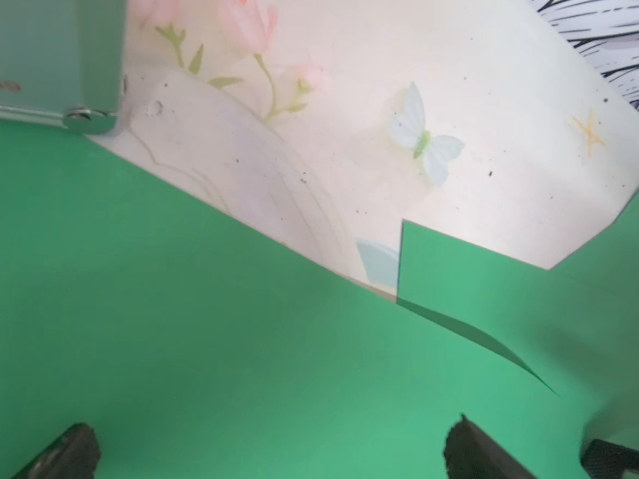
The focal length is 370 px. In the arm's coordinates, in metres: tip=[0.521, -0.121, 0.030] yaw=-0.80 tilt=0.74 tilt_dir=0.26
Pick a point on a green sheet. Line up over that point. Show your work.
Green sheet: pixel (271, 398)
Going straight down, the gripper lands at: (248, 421)
Error right in the picture ≈ 0.008 m
Error up in the picture ≈ 0.006 m
Picture right, in the arm's axes = (cos(yaw), sin(yaw)) = (cos(-0.80), sin(-0.80)) = (0.697, -0.717)
Picture up, in the arm's axes = (-sin(yaw), cos(yaw)) = (0.717, 0.697)
Move = error right * picture right + error up * picture up = 0.008 * (0.697, -0.717) + 0.006 * (0.717, 0.697) = (0.010, -0.002) m
New position = tip + move = (0.521, -0.121) + (0.010, -0.002) = (0.531, -0.123) m
Length of the move = sqrt(0.010^2 + (-0.002)^2) = 0.010 m
Lined up to begin with (within 0.02 m)? 0.010 < 0.02, so yes
